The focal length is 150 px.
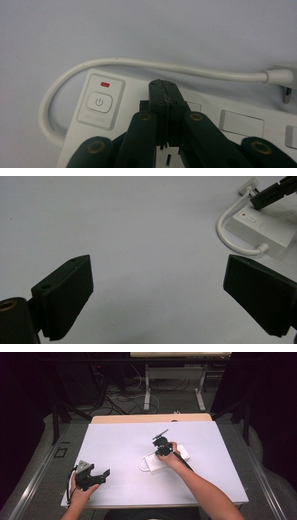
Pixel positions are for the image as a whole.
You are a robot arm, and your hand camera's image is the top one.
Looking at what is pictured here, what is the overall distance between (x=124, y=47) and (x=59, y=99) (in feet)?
0.256

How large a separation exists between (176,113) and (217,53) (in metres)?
0.097

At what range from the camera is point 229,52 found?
14.1 cm

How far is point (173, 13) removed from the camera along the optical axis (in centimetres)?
15.3

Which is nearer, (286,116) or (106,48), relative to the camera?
(286,116)

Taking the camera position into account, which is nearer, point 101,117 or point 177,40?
point 101,117

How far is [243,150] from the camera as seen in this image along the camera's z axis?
0.055 m

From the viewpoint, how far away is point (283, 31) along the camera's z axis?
0.465 ft

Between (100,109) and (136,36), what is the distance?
0.080 m

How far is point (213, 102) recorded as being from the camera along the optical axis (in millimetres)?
107

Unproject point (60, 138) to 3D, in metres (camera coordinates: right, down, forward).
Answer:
(-0.071, 0.044, 0.122)

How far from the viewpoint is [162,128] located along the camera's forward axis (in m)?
0.073

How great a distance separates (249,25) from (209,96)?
3.62 inches

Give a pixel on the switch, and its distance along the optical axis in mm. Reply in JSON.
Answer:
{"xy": [98, 103], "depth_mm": 112}

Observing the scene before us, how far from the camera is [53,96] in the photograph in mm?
141

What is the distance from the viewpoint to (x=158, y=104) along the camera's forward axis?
0.074 metres

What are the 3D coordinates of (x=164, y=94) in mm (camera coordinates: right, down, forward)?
(9, 6, 82)
